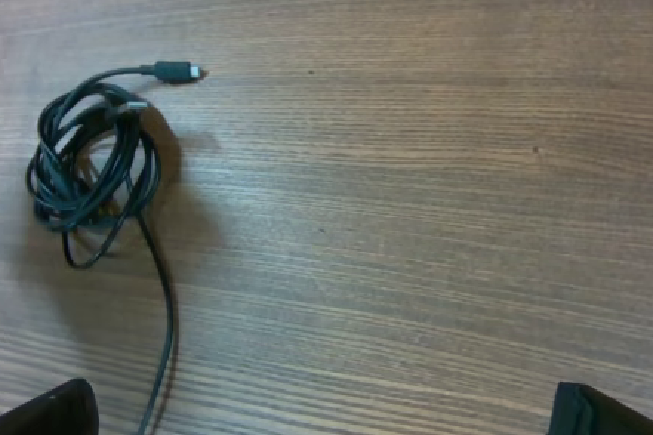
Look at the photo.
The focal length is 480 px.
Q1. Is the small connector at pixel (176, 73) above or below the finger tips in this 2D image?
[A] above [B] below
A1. A

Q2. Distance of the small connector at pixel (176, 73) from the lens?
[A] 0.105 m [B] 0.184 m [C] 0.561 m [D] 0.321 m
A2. D

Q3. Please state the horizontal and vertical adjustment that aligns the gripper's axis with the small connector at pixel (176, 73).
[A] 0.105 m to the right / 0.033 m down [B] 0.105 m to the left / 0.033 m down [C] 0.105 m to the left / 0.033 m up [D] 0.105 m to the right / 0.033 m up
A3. C

